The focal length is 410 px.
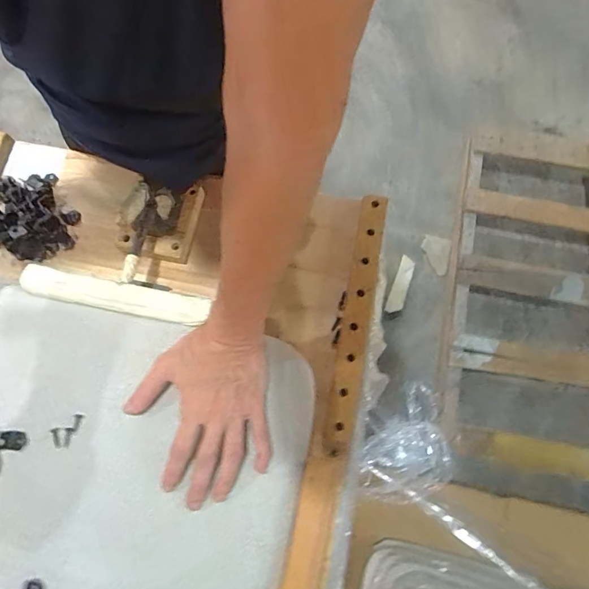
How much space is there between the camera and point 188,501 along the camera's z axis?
390 mm

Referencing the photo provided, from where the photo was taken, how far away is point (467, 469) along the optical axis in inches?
41.43

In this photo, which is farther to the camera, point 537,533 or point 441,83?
point 441,83

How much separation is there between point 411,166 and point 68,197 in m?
1.116

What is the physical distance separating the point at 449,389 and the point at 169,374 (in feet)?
3.082

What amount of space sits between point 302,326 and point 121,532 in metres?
0.278

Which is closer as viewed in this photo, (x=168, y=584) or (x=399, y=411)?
(x=168, y=584)

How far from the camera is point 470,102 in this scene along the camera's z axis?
4.562 feet

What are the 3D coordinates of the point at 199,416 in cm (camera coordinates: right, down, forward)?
(-8.9, 11.5, 38.5)

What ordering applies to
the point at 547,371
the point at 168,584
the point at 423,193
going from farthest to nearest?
the point at 423,193, the point at 547,371, the point at 168,584

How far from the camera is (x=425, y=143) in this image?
1.380 m

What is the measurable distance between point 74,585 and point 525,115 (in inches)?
66.22

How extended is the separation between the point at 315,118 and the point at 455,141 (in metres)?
1.332

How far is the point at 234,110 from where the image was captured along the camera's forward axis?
9.16 inches

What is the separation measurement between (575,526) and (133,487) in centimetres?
115.7

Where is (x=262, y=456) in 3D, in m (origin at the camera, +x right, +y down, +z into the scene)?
(-0.031, 0.158, 0.399)

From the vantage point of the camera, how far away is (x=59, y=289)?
1.417ft

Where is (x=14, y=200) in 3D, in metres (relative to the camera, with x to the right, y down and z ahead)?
(-0.363, -0.122, 0.529)

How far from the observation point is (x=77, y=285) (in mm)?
434

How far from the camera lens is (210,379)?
39.0 cm

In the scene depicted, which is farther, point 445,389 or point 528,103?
point 528,103

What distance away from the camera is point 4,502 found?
0.390m

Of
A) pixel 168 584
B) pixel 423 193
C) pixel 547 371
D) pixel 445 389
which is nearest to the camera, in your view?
pixel 168 584
